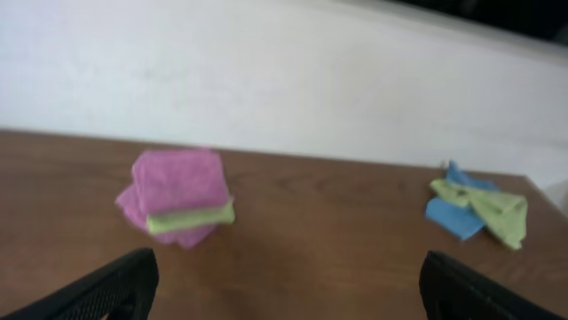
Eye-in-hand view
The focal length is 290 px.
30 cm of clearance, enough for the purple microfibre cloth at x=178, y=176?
yes
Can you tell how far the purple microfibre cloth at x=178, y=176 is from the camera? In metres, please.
roughly 0.504 m
